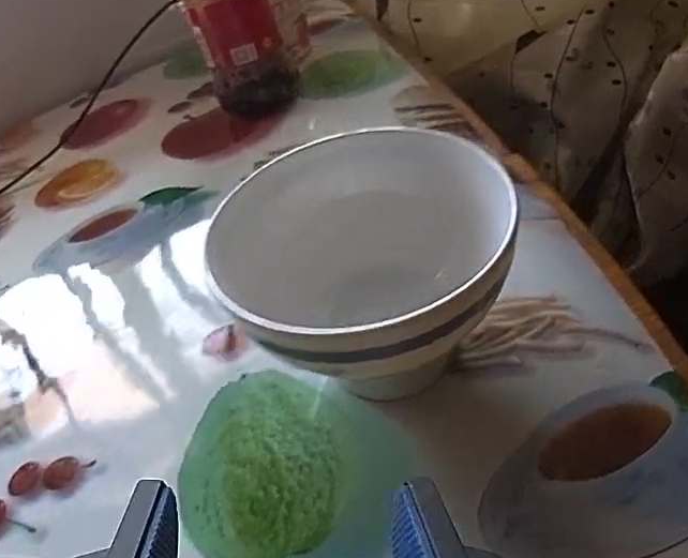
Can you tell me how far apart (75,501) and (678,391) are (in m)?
0.247

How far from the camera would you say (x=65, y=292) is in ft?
1.220

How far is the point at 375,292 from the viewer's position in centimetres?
26.5

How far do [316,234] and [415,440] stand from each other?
9.0cm

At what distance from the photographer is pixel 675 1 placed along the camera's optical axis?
46.9 cm

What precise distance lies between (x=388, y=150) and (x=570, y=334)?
4.08 inches

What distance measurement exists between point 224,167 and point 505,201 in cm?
25.5

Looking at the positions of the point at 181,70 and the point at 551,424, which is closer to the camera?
the point at 551,424

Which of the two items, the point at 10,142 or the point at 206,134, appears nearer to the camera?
the point at 206,134

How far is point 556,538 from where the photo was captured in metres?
0.194

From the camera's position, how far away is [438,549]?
0.307ft

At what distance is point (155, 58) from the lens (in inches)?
25.90

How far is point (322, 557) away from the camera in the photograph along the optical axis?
8.28 inches

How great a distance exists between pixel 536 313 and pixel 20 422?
0.250m

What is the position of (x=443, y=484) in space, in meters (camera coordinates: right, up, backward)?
(0.036, -0.071, -0.221)

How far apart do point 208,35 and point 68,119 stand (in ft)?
0.822

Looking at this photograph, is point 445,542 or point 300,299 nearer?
point 445,542

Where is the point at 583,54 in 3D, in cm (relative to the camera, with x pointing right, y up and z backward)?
(19.5, 18.2, -48.7)

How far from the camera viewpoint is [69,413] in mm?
293

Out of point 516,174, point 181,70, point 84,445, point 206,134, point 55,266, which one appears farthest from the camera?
point 181,70

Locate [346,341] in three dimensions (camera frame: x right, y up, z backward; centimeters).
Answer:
(0.1, -1.8, -19.1)

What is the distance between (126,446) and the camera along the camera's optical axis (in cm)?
26.9

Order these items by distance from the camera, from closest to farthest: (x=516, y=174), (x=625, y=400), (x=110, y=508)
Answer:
(x=625, y=400) → (x=110, y=508) → (x=516, y=174)
